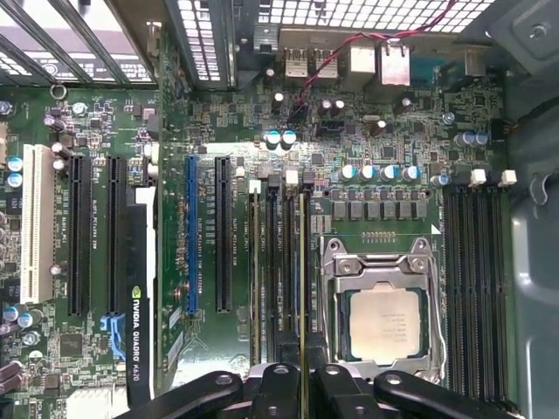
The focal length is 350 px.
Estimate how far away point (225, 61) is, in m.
0.18
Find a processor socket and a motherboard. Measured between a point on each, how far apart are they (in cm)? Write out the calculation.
Processor socket: at (381, 321), depth ≈ 20.7 cm
Motherboard: at (367, 148), depth ≈ 21.9 cm
Offset in the image plane ≈ 10.6 cm
Depth offset = 21.9 − 20.7 = 1.2 cm
Distance = √(offset in the image plane² + depth offset²) = √(10.6² + 1.2²) = 10.7 cm
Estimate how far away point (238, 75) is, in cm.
21.3
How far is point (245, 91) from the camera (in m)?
0.21
